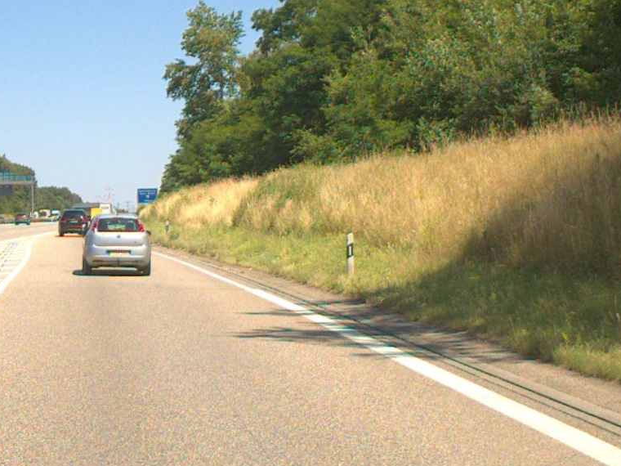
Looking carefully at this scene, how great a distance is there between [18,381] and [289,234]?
3015 cm

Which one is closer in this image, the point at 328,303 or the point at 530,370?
the point at 530,370

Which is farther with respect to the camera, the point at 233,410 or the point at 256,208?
the point at 256,208

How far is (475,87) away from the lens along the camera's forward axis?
52331 millimetres

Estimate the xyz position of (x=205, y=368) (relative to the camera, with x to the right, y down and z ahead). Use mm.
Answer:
(-1053, 1298, 13259)

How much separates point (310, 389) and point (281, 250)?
24.7 meters

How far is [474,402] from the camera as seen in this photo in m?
11.2

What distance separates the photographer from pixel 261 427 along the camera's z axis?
31.6 feet

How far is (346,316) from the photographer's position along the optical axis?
20.3 meters

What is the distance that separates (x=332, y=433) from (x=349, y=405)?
1501 mm

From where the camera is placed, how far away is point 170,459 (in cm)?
830

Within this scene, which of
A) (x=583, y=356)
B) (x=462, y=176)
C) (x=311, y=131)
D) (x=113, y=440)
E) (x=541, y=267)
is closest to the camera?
(x=113, y=440)

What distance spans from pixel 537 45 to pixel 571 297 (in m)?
36.3

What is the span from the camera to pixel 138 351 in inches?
584

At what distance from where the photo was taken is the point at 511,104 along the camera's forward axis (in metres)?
51.5

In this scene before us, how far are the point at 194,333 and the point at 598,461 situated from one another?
919 cm

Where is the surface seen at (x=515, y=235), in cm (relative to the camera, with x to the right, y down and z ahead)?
(330, 3, 2218)

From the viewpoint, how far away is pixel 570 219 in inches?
792

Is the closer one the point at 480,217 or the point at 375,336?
the point at 375,336

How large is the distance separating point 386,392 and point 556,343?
3.00 metres

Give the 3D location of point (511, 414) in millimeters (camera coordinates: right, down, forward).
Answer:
(1544, 1339, 10577)

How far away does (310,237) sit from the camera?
3698cm

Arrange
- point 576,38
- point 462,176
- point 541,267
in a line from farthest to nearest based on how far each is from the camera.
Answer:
point 576,38 → point 462,176 → point 541,267
